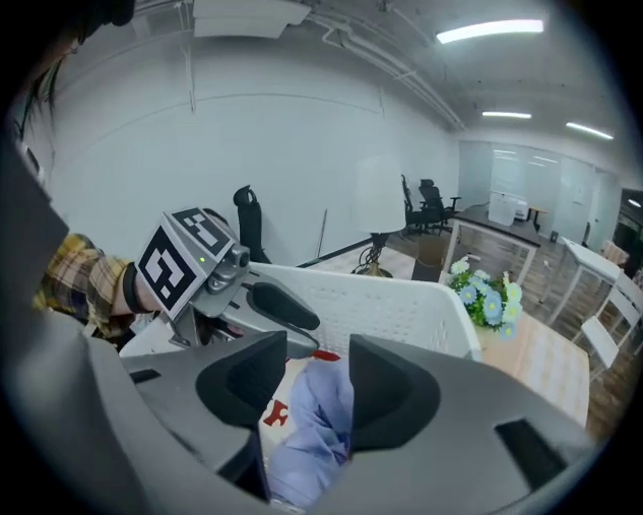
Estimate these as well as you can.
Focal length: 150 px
Q: Which one is deeper in the image, the spot at <409, 126> or the spot at <281, 159>?
A) the spot at <409, 126> B) the spot at <281, 159>
A: A) the spot at <409, 126>
Q: camera to the spot at <355, 220> distance pls
A) 0.20 metres B) 0.36 metres C) 0.64 metres
A: B) 0.36 metres
Q: the depth at the spot at <410, 174>?
A) 0.53 metres B) 2.31 metres C) 4.83 metres D) 1.10 metres
A: B) 2.31 metres
